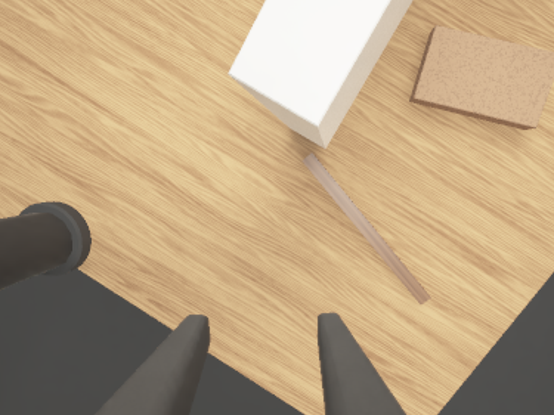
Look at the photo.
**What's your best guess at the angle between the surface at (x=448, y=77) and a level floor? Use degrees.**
0°

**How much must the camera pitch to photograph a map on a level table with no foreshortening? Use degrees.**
10°

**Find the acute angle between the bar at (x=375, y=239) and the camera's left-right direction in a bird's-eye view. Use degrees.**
50°

